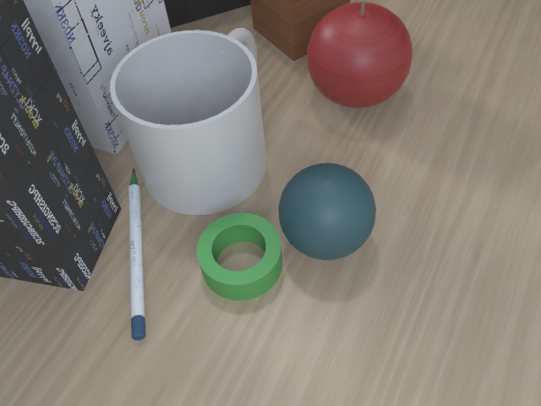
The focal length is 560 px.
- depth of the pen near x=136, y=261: 13.3 inches
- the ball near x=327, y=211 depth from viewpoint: 11.7 inches
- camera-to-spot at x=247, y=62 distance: 13.4 inches
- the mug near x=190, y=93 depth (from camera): 15.4 inches
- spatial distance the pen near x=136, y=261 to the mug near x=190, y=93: 5.0 inches
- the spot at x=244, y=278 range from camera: 12.3 inches
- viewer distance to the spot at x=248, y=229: 13.3 inches
